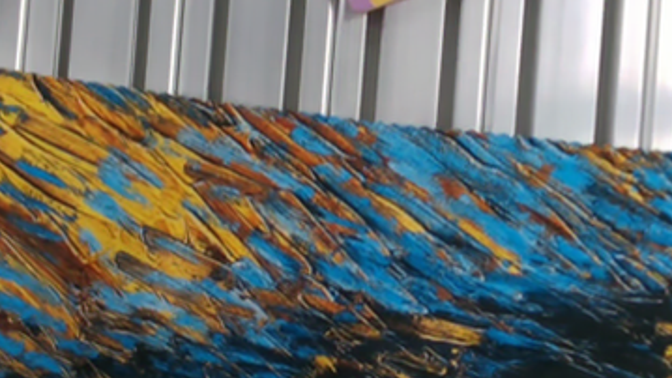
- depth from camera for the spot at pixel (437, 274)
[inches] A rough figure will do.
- Approximately 17 inches.
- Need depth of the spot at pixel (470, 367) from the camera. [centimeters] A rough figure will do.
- Approximately 43 centimeters.
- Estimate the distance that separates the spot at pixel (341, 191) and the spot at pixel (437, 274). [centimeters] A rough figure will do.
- Approximately 7 centimeters.
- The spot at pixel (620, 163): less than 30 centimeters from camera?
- Nope.
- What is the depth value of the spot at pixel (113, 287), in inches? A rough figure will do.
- Approximately 17 inches.
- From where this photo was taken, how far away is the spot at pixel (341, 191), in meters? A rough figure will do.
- Approximately 0.44 meters.
